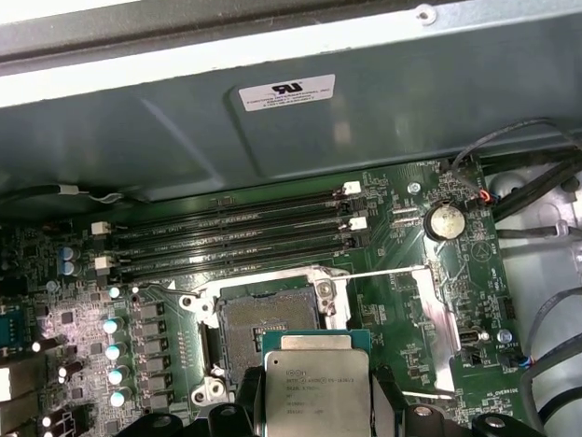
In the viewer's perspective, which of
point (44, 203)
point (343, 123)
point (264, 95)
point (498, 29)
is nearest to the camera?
point (498, 29)

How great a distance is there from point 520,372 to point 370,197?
0.133m

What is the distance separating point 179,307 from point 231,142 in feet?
0.376

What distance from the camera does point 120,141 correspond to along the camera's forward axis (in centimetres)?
13.8

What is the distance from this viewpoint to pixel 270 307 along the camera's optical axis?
0.216 metres

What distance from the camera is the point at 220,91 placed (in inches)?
4.36

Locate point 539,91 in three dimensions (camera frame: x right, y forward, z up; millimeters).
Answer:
(100, 148, 51)

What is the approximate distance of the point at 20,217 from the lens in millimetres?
212

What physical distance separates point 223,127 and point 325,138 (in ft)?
0.165

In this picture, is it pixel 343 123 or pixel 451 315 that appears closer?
pixel 343 123

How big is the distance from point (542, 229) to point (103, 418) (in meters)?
0.295

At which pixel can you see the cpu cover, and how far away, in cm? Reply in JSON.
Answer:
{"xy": [438, 331], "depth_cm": 21.4}

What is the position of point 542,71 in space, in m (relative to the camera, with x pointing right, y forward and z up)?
(0.088, 0.129, 0.051)

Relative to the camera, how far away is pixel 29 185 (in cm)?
17.2

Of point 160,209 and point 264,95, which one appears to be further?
point 160,209

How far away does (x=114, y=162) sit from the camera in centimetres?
16.0

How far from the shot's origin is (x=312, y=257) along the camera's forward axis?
0.221 m

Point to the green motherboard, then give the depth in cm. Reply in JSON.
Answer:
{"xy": [403, 241], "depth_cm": 22.2}

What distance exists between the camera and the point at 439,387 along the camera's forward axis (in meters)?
0.210
